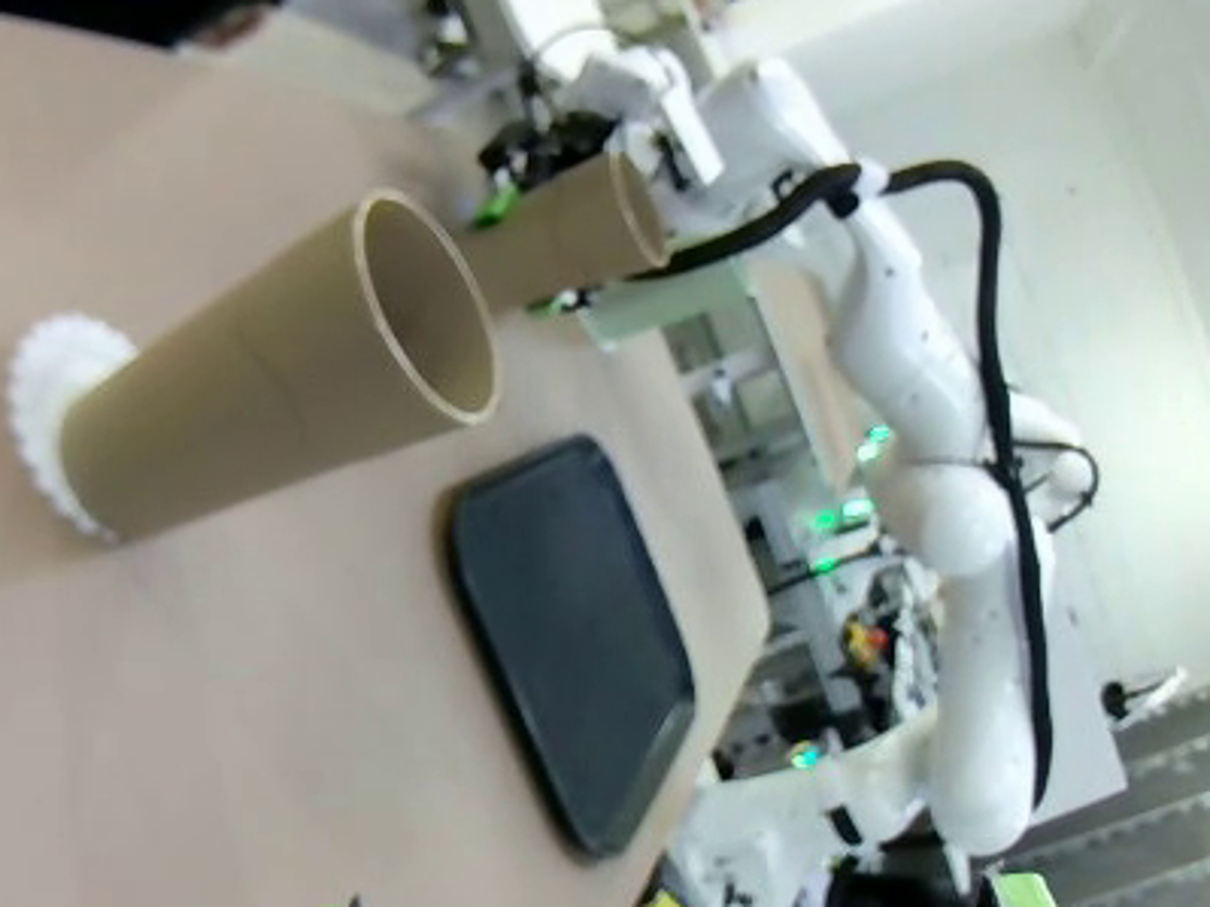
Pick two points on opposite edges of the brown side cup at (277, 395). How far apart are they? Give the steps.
True span ≈ 7.0 cm
Endpoints: (240, 287), (305, 476)
Apparent span = √((305 - 240)² + (476 - 287)²) = 200 px
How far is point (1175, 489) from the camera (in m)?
5.000
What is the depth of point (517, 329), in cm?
89.2
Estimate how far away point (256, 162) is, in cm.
60.2
